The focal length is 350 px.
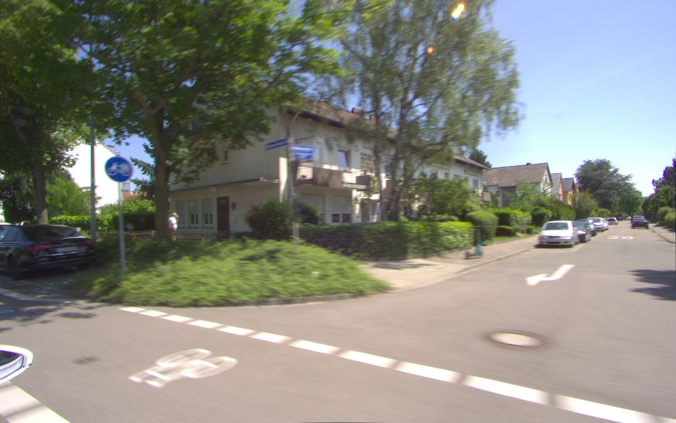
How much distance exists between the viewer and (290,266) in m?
7.88

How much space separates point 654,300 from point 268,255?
807 centimetres

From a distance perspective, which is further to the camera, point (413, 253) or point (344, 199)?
point (344, 199)

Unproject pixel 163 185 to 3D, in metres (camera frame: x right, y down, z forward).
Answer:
(-5.68, -1.01, 11.20)

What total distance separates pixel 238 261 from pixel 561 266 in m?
10.7

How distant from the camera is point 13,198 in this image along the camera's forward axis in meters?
27.1

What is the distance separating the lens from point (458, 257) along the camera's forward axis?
14.1 meters

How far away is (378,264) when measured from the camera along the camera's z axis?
37.7 ft

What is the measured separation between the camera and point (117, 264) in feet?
31.9

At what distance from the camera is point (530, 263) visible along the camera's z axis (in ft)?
42.4

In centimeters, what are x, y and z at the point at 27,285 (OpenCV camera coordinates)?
(-806, 167, 895)

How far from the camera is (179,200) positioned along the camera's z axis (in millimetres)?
23894

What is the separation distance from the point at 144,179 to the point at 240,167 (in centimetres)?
2510

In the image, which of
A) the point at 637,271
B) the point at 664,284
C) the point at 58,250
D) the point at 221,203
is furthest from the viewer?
the point at 221,203

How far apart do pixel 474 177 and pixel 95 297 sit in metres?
36.5

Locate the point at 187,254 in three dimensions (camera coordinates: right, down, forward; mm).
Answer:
(-3842, 890, 8796)

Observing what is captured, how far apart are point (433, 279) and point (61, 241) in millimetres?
10213

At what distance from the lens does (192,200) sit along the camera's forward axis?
2279 cm

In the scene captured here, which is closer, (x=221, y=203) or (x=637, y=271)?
(x=637, y=271)

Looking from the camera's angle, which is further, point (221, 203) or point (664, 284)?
point (221, 203)

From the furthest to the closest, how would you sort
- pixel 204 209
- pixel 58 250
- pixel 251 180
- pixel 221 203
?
pixel 204 209 > pixel 221 203 > pixel 251 180 > pixel 58 250

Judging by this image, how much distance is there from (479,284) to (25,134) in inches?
784

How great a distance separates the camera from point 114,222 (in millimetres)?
22618
